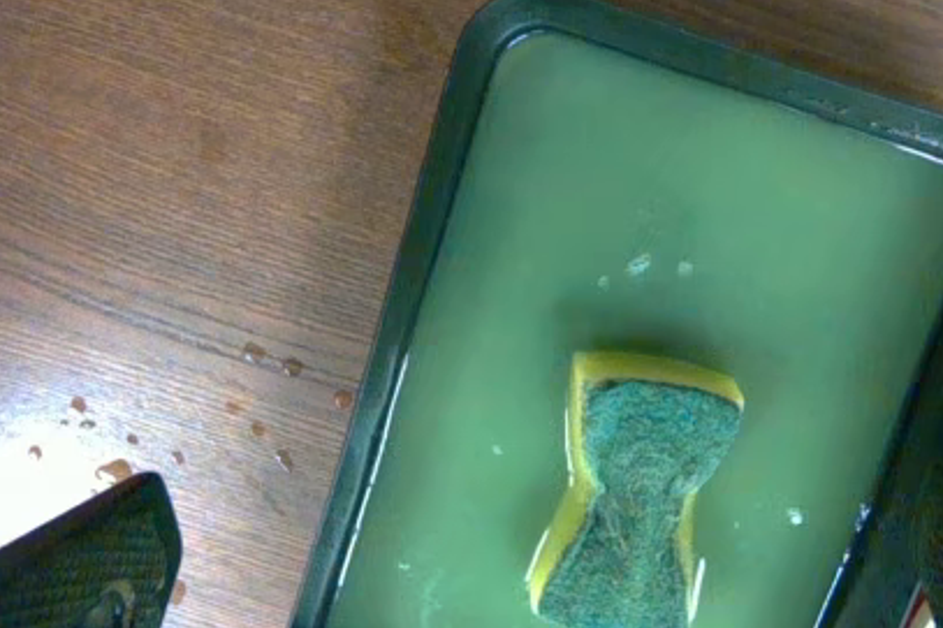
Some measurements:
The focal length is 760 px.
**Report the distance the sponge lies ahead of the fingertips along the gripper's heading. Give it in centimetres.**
12.3 cm or so.

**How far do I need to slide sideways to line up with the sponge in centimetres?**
It's 3.3 cm to the right.

